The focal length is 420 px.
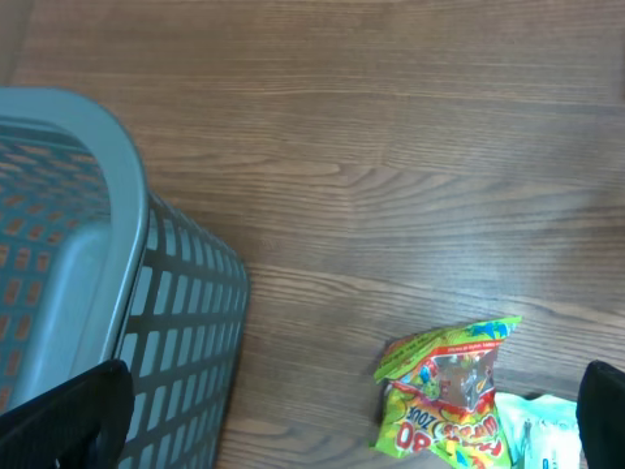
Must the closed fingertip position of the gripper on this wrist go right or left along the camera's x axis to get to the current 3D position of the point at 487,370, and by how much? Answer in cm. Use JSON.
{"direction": "right", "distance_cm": 15.3}

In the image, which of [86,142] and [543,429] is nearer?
[86,142]

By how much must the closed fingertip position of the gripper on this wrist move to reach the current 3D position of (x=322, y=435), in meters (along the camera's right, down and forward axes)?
(0.003, 0.173, 0.338)

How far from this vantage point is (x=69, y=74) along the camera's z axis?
0.596m

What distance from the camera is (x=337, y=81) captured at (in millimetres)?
501

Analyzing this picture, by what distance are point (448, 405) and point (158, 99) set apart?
1.611ft

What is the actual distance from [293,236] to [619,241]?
0.338 metres

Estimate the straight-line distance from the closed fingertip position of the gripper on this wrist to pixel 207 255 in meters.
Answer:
0.249

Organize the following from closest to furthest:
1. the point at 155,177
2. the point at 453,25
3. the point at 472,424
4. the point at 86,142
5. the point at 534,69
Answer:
the point at 86,142, the point at 472,424, the point at 534,69, the point at 453,25, the point at 155,177

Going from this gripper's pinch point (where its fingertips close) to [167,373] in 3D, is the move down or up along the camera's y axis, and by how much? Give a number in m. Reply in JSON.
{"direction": "down", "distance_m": 0.054}

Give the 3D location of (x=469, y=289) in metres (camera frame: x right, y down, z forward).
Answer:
(0.162, 0.057, 0.423)

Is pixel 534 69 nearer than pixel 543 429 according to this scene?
No

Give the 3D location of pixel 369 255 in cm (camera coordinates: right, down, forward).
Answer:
(6.2, 2.3, 45.5)

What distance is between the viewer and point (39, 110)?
0.744 feet

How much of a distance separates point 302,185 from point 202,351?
0.724 feet

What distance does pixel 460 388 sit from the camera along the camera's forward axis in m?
0.368

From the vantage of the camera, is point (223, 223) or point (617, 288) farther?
point (223, 223)

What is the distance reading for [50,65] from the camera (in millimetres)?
606

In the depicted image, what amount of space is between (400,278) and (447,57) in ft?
0.850

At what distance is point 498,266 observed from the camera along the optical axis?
0.420 m

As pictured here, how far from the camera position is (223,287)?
1.216ft

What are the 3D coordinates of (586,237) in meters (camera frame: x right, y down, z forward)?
(0.278, 0.003, 0.404)

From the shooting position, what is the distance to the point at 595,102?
425 millimetres

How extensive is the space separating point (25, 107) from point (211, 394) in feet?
0.876

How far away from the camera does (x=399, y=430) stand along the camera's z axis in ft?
1.260

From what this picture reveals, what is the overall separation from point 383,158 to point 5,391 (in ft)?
1.535

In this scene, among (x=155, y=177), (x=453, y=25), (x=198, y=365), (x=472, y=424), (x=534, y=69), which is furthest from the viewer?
(x=155, y=177)
